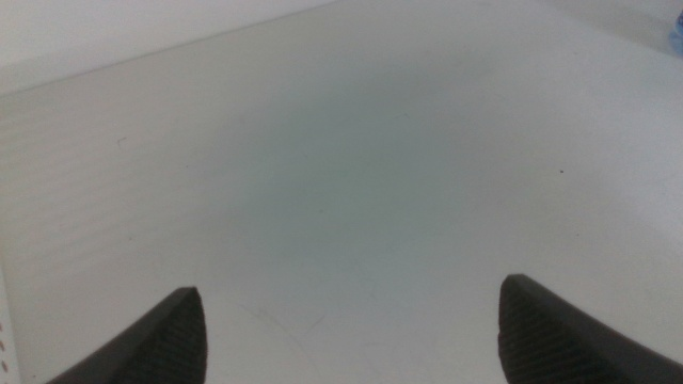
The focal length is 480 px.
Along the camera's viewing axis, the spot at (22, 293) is 0.377 metres out.
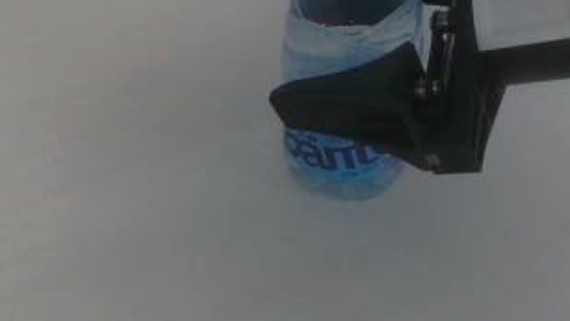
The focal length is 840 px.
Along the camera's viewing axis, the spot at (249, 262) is 0.413 metres out.
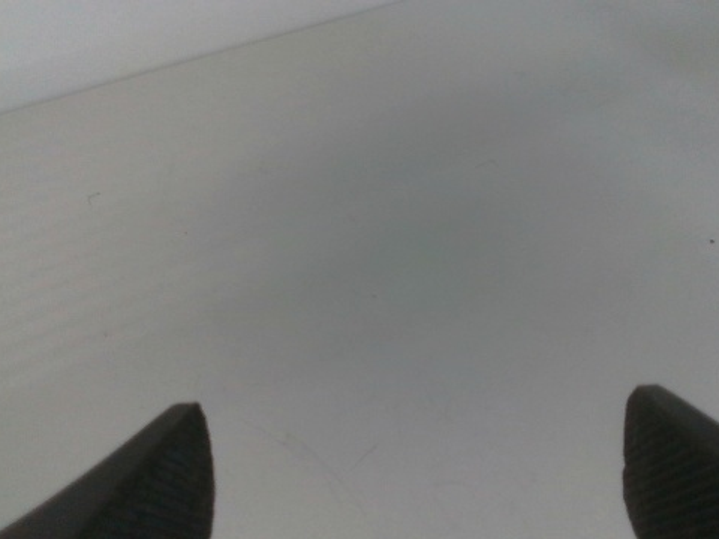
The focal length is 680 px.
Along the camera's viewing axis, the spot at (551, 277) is 0.422 metres out.
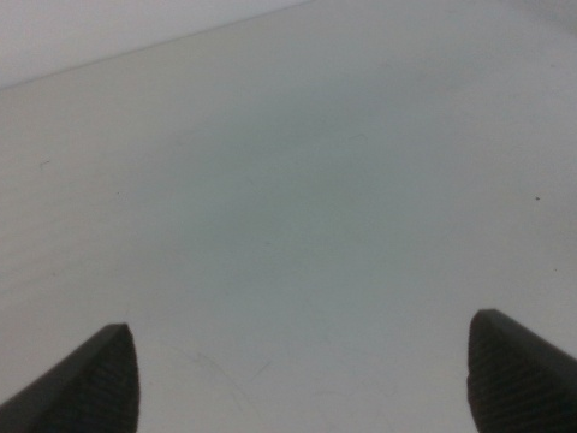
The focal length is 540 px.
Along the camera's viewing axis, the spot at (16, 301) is 0.396 metres out.
